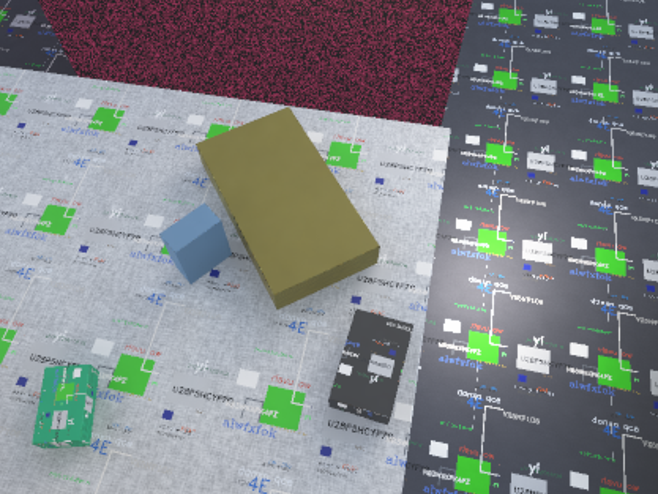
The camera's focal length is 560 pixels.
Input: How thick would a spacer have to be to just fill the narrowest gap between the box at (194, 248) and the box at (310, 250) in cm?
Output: 1.9
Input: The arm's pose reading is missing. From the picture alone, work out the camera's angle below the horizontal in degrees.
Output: 61
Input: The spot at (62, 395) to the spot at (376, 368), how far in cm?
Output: 35.4
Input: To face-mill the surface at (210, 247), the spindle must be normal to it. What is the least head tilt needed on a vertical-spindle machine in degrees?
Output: 90
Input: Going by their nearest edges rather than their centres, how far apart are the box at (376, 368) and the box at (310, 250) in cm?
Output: 5.5
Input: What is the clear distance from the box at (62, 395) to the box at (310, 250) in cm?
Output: 22.4
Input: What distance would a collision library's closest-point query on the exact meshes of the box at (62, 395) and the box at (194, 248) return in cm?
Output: 15.2
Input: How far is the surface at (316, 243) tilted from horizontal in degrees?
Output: 0
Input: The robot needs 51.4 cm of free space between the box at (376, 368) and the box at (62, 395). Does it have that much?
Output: No.
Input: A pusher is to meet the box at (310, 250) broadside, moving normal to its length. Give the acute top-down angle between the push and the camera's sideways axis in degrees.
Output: 27
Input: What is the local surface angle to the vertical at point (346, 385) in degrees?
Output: 90
